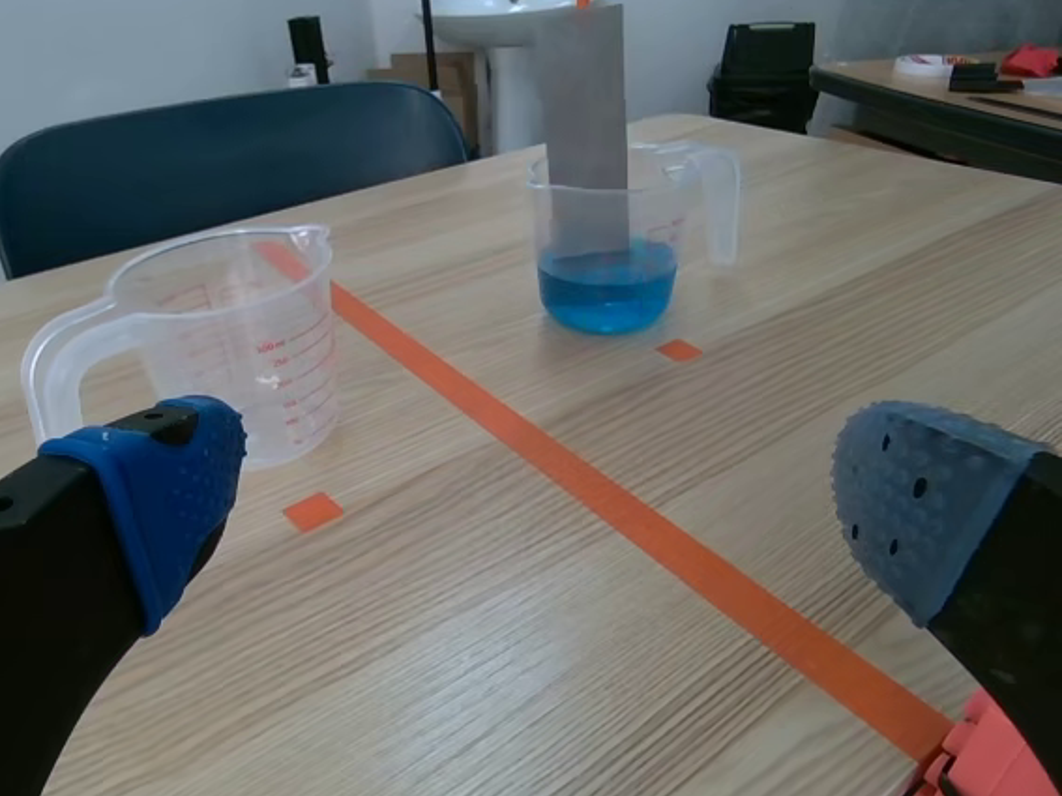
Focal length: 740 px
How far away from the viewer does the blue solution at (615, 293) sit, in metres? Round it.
0.40 metres
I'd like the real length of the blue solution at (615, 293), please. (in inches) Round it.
3 inches
